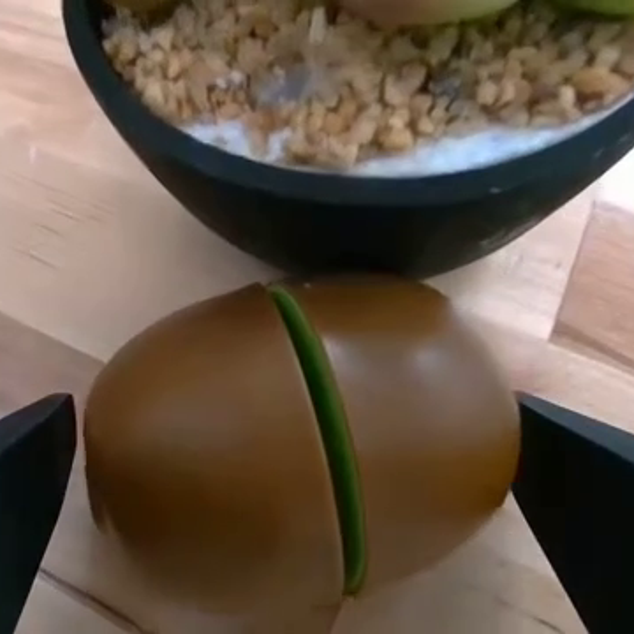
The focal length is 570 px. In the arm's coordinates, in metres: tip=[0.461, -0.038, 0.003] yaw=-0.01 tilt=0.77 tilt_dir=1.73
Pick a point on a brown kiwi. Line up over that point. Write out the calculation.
Brown kiwi: pixel (302, 448)
Going straight down, the gripper lands at: (294, 415)
Gap right in the picture ≈ 0.003 m
Gap up in the picture ≈ -0.012 m
Picture right, in the arm's axes = (cos(yaw), sin(yaw)) = (cos(-0.01), sin(-0.01)) = (1.000, -0.010)
Picture up, in the arm's axes = (-sin(yaw), cos(yaw)) = (0.010, 1.000)
Move = gap right × picture right + gap up × picture up = 0.003 × (1.000, -0.010) + (-0.012) × (0.010, 1.000) = (0.003, -0.012) m
Target = tip + move = (0.461, -0.038) + (0.003, -0.012) = (0.464, -0.050) m
Length of the move = √(0.003² + (-0.012)²) = 0.012 m
Lined up before the move (within 0.02 m)? 0.012 < 0.02, so yes
